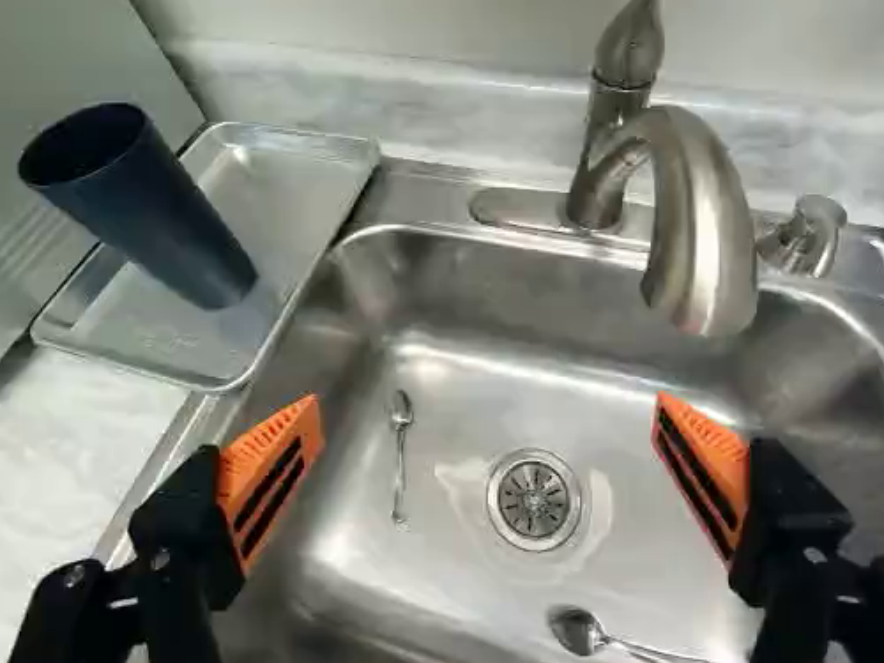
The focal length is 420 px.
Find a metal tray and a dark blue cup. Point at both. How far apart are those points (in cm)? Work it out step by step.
Metal tray: pixel (131, 350), depth ≈ 39.1 cm
Dark blue cup: pixel (160, 211), depth ≈ 31.3 cm
Gap in the image plane ≈ 14.1 cm
Depth gap = 39.1 − 31.3 = 7.8 cm
Total distance = √(gap in the image plane² + depth gap²) = √(14.1² + 7.8²) = 16.1 cm
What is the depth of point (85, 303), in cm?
41.3
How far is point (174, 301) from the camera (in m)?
0.420
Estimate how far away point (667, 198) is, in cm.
20.0
